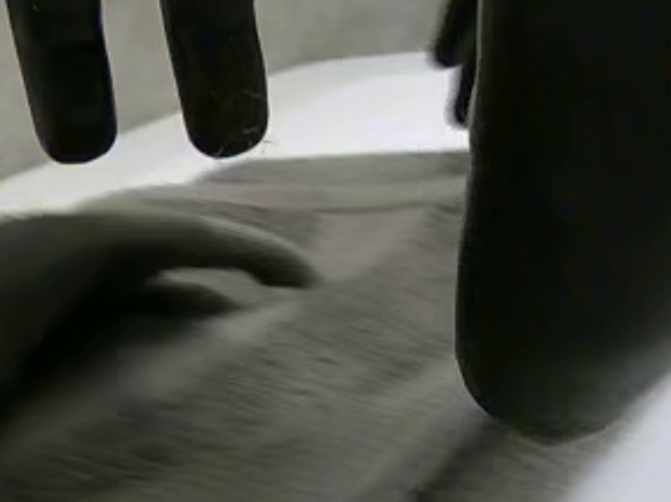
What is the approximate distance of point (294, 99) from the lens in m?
0.750

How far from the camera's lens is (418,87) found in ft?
2.251

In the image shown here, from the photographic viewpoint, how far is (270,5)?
3.059 feet

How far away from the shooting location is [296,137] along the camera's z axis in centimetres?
59.6

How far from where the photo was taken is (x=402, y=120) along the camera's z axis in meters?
0.584

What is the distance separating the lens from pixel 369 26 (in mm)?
1052
